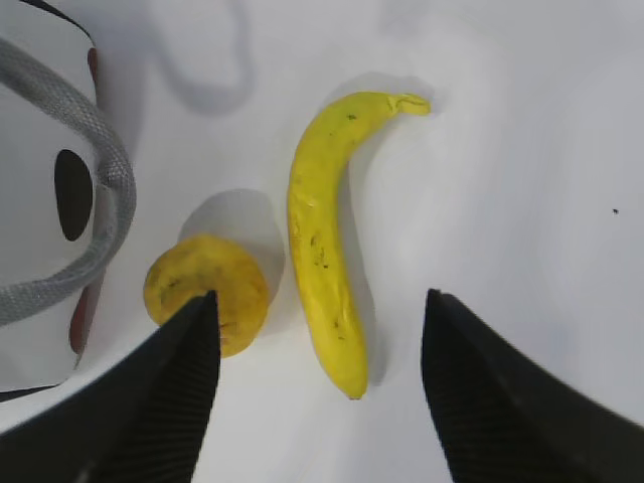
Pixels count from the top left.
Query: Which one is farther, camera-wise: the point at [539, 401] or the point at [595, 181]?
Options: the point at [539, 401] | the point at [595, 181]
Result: the point at [595, 181]
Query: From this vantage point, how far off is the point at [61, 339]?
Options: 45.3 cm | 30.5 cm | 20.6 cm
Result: 30.5 cm
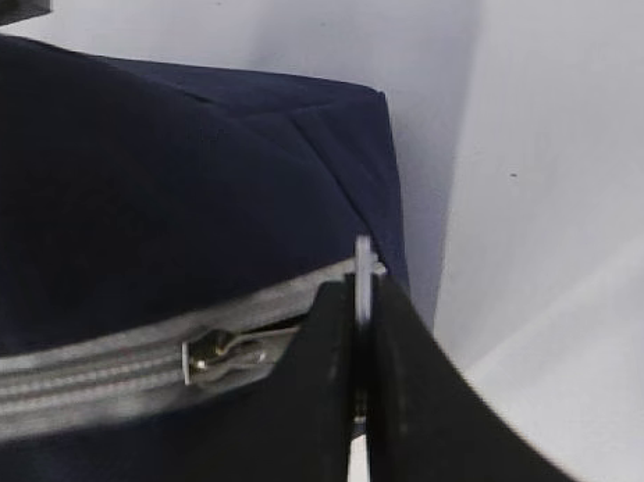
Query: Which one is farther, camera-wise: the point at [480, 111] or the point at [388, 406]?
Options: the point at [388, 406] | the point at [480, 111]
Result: the point at [480, 111]
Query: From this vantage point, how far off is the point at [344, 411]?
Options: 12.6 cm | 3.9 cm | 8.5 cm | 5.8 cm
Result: 8.5 cm
